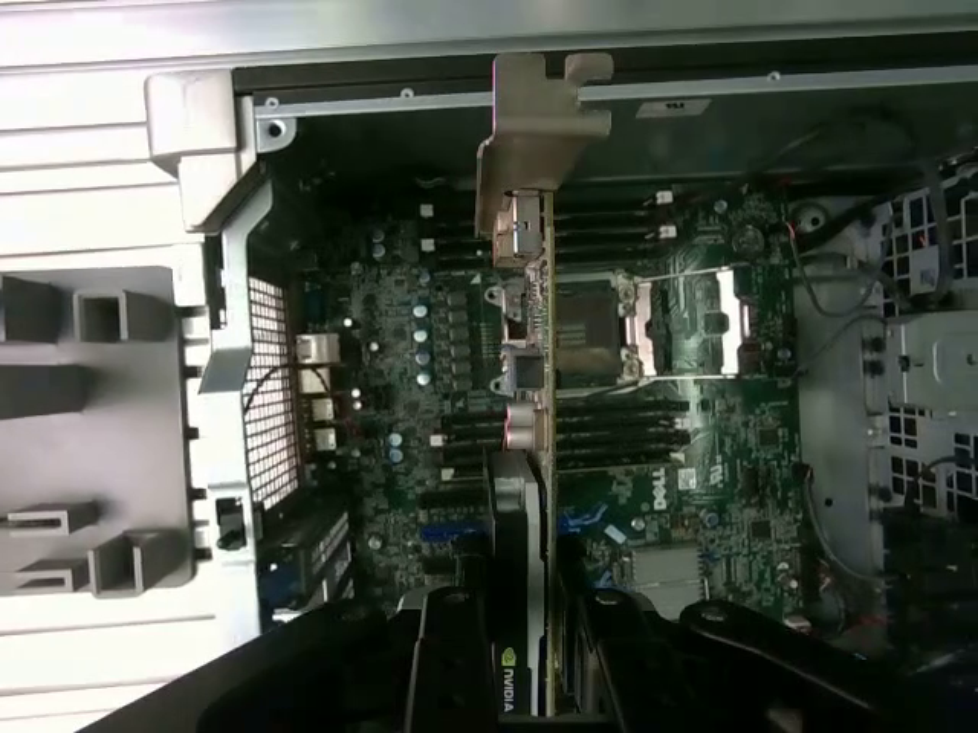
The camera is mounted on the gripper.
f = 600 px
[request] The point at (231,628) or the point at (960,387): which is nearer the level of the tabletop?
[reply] point at (960,387)
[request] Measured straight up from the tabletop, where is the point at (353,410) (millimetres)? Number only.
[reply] 23
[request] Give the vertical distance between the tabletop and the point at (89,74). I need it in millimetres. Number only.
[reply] 0
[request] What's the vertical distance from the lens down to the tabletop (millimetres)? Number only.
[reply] 389
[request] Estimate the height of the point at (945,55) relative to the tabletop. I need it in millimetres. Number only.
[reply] 155
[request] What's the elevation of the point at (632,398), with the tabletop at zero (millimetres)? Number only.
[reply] 16
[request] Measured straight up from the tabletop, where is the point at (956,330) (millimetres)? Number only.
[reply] 90
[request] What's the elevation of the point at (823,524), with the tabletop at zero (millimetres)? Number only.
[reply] 0
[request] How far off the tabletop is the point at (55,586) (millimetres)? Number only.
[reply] 26
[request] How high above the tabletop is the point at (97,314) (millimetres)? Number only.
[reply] 31
